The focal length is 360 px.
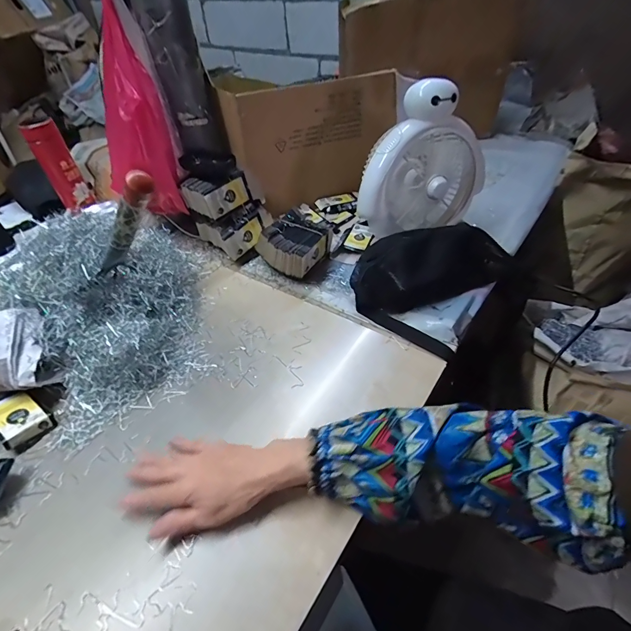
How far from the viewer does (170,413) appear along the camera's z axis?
1.551 ft

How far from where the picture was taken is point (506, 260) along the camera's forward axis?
1.942 ft

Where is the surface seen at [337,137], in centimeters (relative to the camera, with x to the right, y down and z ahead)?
(4.6, -37.4, 75.3)

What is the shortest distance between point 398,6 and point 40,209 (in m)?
1.04

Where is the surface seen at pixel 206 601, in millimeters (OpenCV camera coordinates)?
(-100, 261, 327)

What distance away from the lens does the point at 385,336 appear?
552mm

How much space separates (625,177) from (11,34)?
2873 mm

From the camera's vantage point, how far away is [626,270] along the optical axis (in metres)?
1.09

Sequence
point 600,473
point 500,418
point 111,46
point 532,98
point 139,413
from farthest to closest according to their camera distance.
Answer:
point 532,98
point 111,46
point 139,413
point 500,418
point 600,473

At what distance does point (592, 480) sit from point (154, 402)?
47.2 centimetres

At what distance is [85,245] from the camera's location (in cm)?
53.2

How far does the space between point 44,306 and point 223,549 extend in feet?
1.34

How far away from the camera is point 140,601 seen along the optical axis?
1.086 feet

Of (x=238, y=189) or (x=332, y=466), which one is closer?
(x=332, y=466)

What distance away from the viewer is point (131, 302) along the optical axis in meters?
0.55

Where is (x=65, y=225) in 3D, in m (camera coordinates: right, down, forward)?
(-0.377, -0.136, 0.541)

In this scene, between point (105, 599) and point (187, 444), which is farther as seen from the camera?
point (187, 444)

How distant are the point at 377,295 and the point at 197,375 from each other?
30.5 cm

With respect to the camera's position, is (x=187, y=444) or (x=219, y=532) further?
(x=187, y=444)

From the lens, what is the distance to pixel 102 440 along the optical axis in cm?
44.8

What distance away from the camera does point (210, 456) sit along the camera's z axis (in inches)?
15.70

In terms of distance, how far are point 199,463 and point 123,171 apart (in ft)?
1.93

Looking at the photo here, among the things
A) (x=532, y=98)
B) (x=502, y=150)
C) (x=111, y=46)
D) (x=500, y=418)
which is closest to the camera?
(x=500, y=418)
